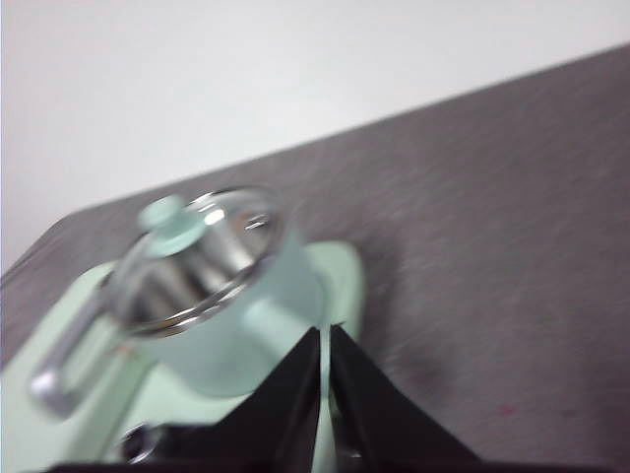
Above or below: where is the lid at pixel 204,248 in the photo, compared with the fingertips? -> above
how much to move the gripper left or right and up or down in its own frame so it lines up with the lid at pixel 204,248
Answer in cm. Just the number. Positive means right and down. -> -9.6, 6.8
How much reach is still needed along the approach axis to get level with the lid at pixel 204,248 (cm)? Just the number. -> 22.5
